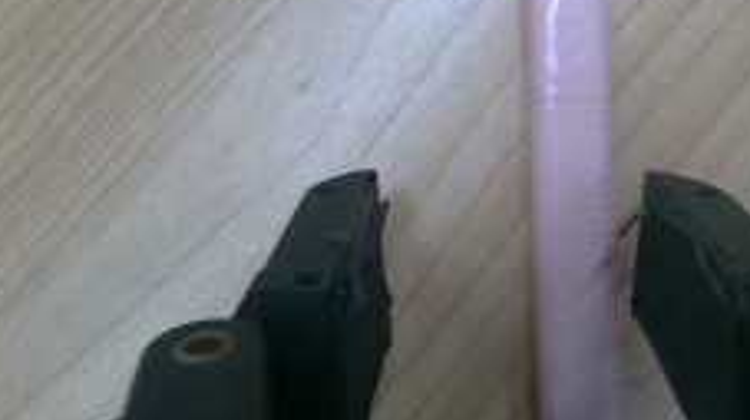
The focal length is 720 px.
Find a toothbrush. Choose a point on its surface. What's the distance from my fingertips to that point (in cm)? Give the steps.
Where the fingertips would meet: at (530, 254), depth ~ 11.2 cm
Toothbrush: at (569, 114), depth ~ 11.8 cm
Forward = object depth - fingertip depth = 11.8 - 11.2 = 0.6 cm
Right of the fingertips ~ 0.7 cm
Down from the fingertips ~ -2.3 cm
Distance = sqrt(forward**2 + right**2 + down**2) = sqrt(0.6**2 + 0.7**2 + (-2.3)**2) = 2.5 cm
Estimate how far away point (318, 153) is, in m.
0.118
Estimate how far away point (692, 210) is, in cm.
8.9
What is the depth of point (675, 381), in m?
0.091
